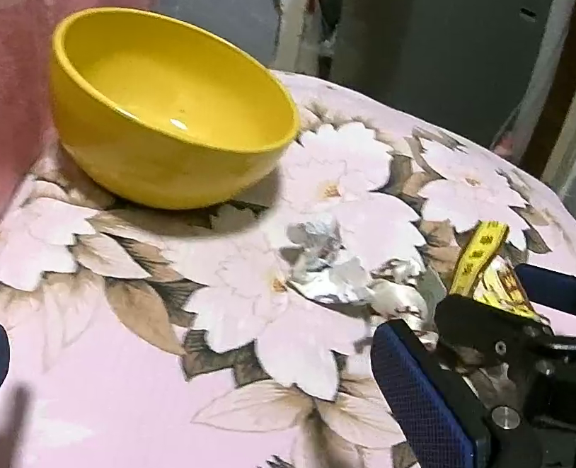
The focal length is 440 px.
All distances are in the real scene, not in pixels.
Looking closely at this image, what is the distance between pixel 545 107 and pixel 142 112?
1.018 meters

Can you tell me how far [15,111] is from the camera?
7.31 inches

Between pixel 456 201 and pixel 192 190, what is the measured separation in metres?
0.194

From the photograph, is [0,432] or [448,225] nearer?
[0,432]

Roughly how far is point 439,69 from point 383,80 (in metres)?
0.167

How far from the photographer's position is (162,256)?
0.639 ft

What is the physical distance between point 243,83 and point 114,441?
22.1 cm

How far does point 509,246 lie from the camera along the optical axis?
0.286 m

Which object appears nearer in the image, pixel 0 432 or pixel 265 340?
pixel 0 432

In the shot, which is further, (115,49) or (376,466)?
(115,49)

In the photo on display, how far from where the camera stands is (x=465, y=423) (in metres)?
0.075

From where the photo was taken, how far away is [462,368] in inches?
7.99

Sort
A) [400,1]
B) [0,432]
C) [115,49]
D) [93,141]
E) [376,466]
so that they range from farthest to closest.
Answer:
1. [400,1]
2. [115,49]
3. [93,141]
4. [376,466]
5. [0,432]

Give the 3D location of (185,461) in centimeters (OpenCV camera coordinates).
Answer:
(-3.0, 7.7, 12.9)

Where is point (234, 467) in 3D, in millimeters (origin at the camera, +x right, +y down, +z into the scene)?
(-14, 80, 134)

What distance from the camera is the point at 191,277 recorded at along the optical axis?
19.2cm

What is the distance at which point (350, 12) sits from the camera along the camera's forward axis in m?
1.330

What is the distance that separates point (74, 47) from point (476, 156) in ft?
1.041

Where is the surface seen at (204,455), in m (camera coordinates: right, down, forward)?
(-0.025, 0.076, 0.134)

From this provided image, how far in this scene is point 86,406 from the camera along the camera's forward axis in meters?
0.129

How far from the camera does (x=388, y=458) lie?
0.152 meters

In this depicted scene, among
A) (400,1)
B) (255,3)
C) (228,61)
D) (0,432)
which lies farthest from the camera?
(400,1)

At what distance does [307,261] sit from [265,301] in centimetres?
2.8
